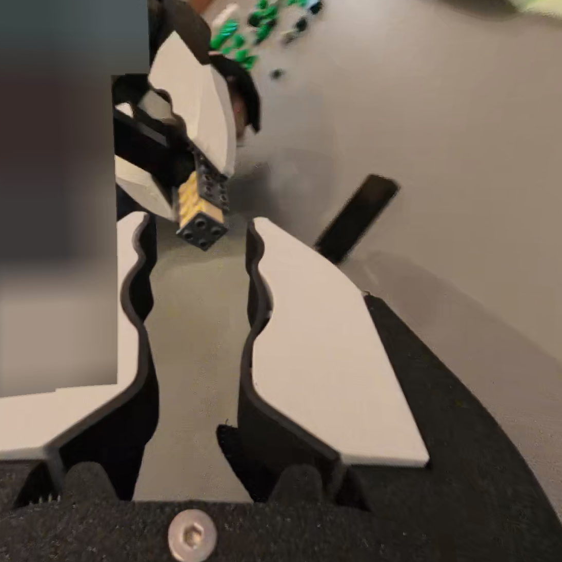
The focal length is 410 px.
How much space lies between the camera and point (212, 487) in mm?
211

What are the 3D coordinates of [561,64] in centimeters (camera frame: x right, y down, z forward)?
(11.6, -9.6, 20.4)

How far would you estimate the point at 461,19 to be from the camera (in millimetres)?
252

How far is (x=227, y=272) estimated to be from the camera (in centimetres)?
27.6

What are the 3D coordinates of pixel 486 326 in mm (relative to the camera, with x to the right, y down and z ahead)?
(71, 15, 175)

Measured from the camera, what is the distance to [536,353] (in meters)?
0.163

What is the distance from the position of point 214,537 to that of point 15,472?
0.030 metres

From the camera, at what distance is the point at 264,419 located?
0.072 m

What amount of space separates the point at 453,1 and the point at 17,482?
0.318 metres

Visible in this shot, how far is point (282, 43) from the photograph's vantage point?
371 millimetres

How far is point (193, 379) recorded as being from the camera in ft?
0.826

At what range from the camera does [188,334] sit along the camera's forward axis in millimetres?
272

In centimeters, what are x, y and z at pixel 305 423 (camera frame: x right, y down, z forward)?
(0.2, 2.2, 7.0)

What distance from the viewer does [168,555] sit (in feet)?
0.160
